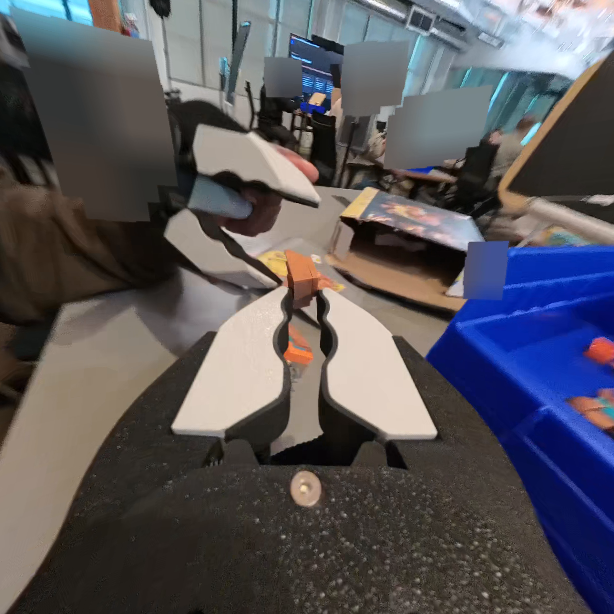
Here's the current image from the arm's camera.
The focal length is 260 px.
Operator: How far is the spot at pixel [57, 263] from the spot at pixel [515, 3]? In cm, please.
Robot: Straight line: 729.1 cm.
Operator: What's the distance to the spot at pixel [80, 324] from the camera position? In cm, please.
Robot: 26.9 cm from the camera.
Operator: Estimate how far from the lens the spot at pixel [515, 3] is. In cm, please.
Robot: Looks like 426.0 cm.
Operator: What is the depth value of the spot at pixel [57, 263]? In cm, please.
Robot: The camera is 26.3 cm from the spot at pixel [57, 263].
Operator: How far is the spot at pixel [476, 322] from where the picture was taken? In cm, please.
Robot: Roughly 17.9 cm from the viewpoint.
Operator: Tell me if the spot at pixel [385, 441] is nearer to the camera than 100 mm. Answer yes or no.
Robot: Yes
